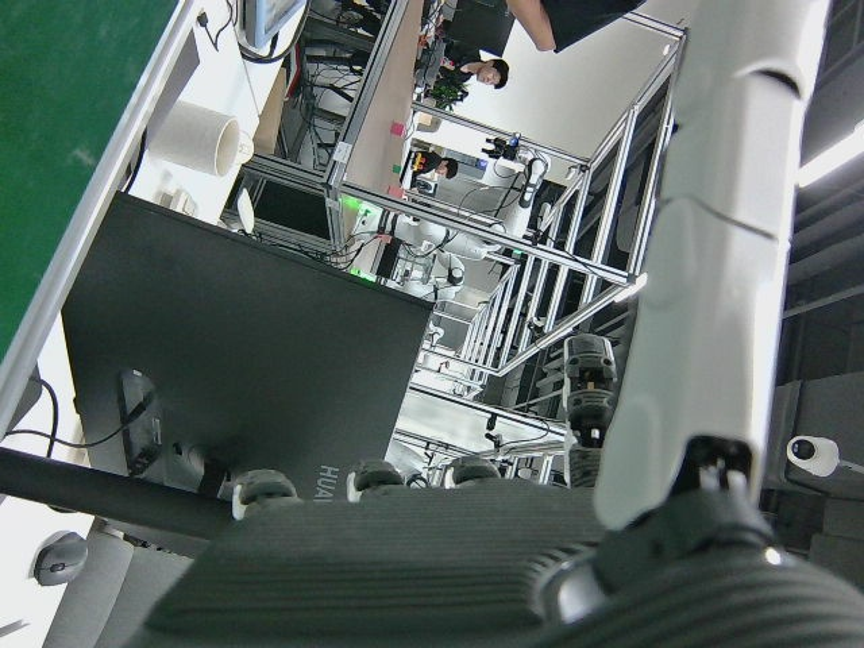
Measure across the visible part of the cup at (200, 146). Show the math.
Actual span ≈ 7.9 cm
Endpoints: (193, 169), (212, 111)
Span in pixels = sqrt((212 - 193)^2 + (169 - 111)^2) = 61 px
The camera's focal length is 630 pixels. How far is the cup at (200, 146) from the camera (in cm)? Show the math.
Depth = focal length * actual span / span in pixels = 630 * 7.9 / 61 = 81.6 cm
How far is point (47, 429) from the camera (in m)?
0.70
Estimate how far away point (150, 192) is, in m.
0.85
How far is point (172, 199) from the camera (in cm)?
92.1
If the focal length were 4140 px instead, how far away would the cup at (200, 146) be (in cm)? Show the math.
Depth = focal length * actual span / span in pixels = 4140 * 7.9 / 61 = 536.2 cm
